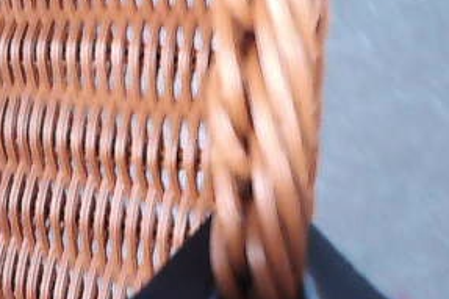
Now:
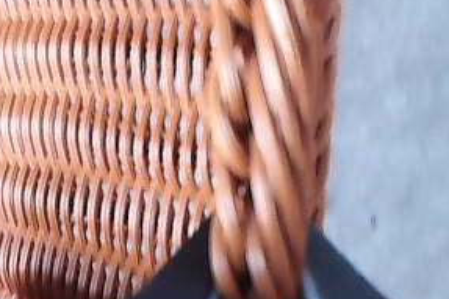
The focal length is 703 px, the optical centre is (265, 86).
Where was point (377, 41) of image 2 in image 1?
hidden
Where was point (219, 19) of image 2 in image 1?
moved
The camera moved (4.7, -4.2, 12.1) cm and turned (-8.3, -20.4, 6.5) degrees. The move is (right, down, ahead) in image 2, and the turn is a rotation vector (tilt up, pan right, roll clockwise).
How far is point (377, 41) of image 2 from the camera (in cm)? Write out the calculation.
Match in image 1: hidden, so can't triangulate
Depth by eye ≈ 35.2 cm
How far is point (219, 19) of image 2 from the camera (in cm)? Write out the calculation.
Match in image 1: it moved, so can't triangulate
Depth by eye ≈ 9.8 cm
